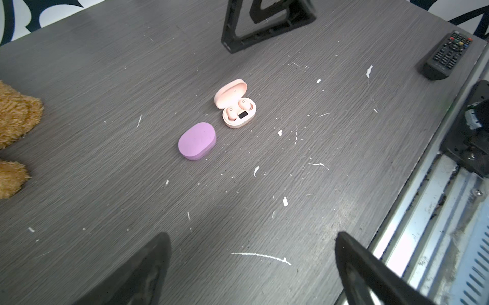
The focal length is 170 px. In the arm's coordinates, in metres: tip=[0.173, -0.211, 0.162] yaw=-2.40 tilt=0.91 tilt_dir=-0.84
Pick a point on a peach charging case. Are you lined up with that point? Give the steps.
Peach charging case: pixel (230, 94)
Spot straight below the gripper: (247, 236)
Gap right in the picture ≈ -0.029 m
Gap up in the picture ≈ 0.196 m
Picture right, in the arm's axes = (cos(yaw), sin(yaw)) = (cos(-2.40), sin(-2.40)) = (-0.737, -0.675)
Picture up, in the arm's axes = (-sin(yaw), cos(yaw)) = (0.675, -0.737)
Move = gap right · picture right + gap up · picture up = -0.029 · (-0.737, -0.675) + 0.196 · (0.675, -0.737) = (0.154, -0.125) m
New position = tip + move = (0.173, -0.211) + (0.154, -0.125) = (0.327, -0.336) m
Distance to move = √(0.154² + (-0.125)²) = 0.198 m
Lined up (within 0.02 m)? 0.198 ≥ 0.02, so no
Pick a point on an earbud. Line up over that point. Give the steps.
Earbud: pixel (245, 105)
Spot straight below the gripper: (247, 236)
Gap right in the picture ≈ -0.004 m
Gap up in the picture ≈ 0.184 m
Picture right, in the arm's axes = (cos(yaw), sin(yaw)) = (cos(-2.40), sin(-2.40)) = (-0.737, -0.675)
Picture up, in the arm's axes = (-sin(yaw), cos(yaw)) = (0.675, -0.737)
Move = gap right · picture right + gap up · picture up = -0.004 · (-0.737, -0.675) + 0.184 · (0.675, -0.737) = (0.127, -0.133) m
New position = tip + move = (0.173, -0.211) + (0.127, -0.133) = (0.300, -0.344) m
Distance to move = √(0.127² + (-0.133)²) = 0.184 m
Already lined up (within 0.02 m)? 0.184 ≥ 0.02, so no
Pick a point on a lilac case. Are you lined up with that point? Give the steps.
Lilac case: pixel (197, 140)
Spot straight below the gripper: (247, 236)
Gap right in the picture ≈ -0.075 m
Gap up in the picture ≈ 0.121 m
Picture right, in the arm's axes = (cos(yaw), sin(yaw)) = (cos(-2.40), sin(-2.40)) = (-0.737, -0.675)
Picture up, in the arm's axes = (-sin(yaw), cos(yaw)) = (0.675, -0.737)
Move = gap right · picture right + gap up · picture up = -0.075 · (-0.737, -0.675) + 0.121 · (0.675, -0.737) = (0.137, -0.039) m
New position = tip + move = (0.173, -0.211) + (0.137, -0.039) = (0.310, -0.250) m
Distance to move = √(0.137² + (-0.039)²) = 0.142 m
Lined up (within 0.02 m)? 0.142 ≥ 0.02, so no
